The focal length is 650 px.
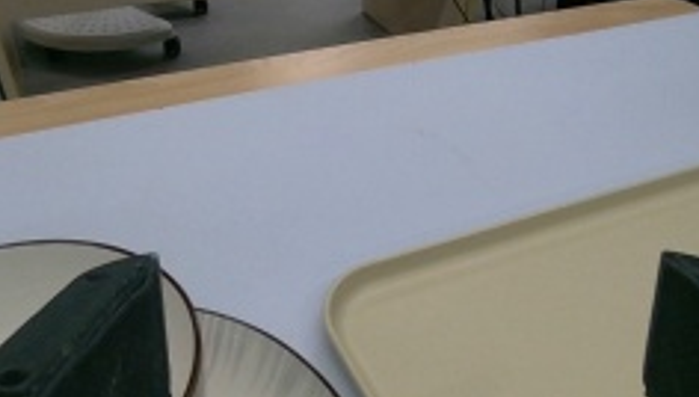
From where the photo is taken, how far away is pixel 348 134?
42.6 cm

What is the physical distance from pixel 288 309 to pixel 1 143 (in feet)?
0.77

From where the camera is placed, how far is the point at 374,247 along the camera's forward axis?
0.33 meters

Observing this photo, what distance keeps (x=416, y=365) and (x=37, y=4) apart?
1288mm

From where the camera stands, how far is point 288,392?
232mm

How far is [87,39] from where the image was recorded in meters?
1.73

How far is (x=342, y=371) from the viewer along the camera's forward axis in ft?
0.87

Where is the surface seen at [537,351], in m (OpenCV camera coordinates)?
(0.082, 0.067, 0.277)

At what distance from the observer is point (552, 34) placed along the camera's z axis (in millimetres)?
615

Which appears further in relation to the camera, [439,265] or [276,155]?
[276,155]

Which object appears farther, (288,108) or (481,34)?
(481,34)

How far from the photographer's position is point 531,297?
303 millimetres

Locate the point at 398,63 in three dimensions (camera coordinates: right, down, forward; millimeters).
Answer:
(40, -111, 549)

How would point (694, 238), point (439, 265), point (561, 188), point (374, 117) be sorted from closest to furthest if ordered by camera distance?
point (439, 265), point (694, 238), point (561, 188), point (374, 117)

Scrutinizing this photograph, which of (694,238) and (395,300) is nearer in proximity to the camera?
(395,300)

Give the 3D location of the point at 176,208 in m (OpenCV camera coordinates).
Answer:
(-0.096, 0.006, 0.354)

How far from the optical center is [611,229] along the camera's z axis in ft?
1.15

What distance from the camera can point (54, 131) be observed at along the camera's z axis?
1.364ft

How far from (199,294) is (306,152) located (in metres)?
0.14

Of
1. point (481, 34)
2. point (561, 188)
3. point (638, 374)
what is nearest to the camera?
point (638, 374)

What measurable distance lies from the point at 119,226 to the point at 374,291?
142 millimetres

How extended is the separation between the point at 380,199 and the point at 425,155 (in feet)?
0.18

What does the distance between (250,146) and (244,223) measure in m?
0.08
